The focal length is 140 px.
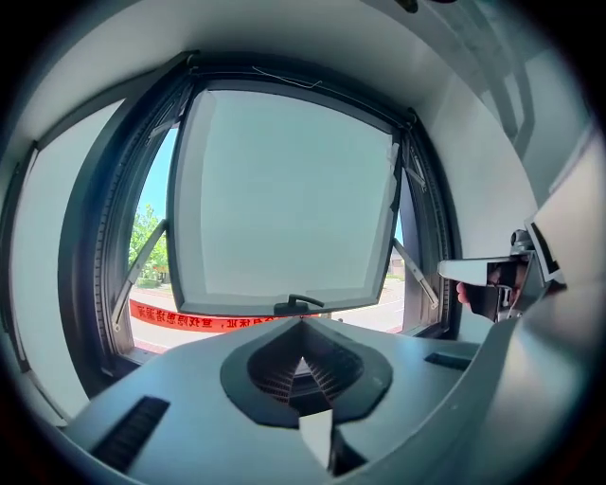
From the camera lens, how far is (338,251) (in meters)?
0.521

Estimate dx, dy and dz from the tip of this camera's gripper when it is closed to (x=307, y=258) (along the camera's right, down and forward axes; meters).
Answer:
(0.005, 0.005, 0.384)

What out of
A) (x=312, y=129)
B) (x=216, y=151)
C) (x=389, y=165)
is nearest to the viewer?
(x=216, y=151)

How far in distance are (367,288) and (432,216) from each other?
393 millimetres

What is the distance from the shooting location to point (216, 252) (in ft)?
1.342

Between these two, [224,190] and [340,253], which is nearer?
[224,190]

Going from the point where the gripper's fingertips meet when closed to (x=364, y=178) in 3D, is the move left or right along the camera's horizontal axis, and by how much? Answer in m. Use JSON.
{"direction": "right", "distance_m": 0.222}

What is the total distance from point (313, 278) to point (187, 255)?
44.0 centimetres

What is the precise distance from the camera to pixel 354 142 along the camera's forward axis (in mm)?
460

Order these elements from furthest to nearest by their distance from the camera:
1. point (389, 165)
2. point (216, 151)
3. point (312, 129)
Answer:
point (389, 165) → point (312, 129) → point (216, 151)

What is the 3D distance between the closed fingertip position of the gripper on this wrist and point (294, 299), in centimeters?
40.4

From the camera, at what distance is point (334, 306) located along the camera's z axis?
0.533 meters

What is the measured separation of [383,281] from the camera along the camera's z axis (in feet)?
1.846

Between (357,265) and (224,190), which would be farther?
(357,265)

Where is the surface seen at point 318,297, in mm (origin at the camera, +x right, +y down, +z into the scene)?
(60, 222, 539)

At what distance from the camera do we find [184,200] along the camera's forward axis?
1.156 ft

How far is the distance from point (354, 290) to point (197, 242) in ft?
2.033

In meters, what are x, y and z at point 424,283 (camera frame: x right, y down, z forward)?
(0.423, 0.148, 0.401)

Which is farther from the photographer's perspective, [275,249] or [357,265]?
[357,265]

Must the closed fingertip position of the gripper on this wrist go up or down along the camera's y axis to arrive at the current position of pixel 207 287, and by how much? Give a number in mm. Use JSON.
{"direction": "down", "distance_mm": 102}

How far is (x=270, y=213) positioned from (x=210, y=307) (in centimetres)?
38.2

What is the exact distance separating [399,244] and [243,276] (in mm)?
598

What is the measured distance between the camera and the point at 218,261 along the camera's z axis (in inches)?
16.36

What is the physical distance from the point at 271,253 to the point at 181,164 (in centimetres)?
40.0

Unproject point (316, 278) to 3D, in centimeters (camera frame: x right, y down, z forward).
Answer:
(4.9, 13.6, 51.9)

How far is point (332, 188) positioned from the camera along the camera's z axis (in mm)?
471

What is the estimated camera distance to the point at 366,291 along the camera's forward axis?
1.963 feet
